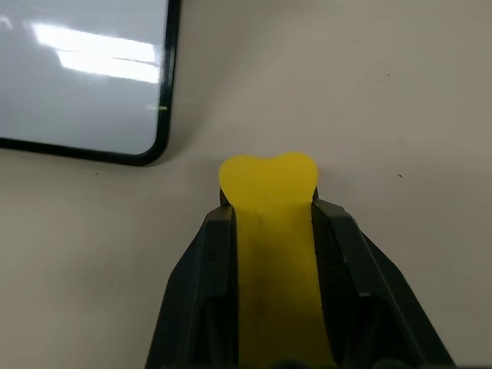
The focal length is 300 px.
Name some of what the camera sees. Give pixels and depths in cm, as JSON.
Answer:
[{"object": "eraser", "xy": [269, 177], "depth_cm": 9.7}]

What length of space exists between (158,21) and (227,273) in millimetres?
97

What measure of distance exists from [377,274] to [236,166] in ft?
0.171

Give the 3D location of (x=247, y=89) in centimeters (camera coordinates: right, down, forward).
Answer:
(0.2, -3.9, 12.6)

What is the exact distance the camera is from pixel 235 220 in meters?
0.089

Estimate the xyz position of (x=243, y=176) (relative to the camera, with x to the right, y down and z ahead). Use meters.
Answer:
(0.000, -0.003, 0.097)

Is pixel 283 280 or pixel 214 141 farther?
pixel 214 141

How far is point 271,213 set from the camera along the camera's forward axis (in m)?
0.093

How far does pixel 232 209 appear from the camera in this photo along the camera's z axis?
3.50 inches

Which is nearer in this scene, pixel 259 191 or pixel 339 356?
pixel 339 356

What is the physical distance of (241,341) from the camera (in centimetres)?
7.7

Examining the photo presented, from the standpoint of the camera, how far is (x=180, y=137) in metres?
0.123

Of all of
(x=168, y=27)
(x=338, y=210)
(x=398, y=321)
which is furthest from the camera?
(x=168, y=27)

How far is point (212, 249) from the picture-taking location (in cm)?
6.9

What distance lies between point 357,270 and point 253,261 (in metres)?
0.033

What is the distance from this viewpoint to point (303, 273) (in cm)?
8.7

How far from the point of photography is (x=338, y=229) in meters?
0.074

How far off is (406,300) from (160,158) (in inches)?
3.82
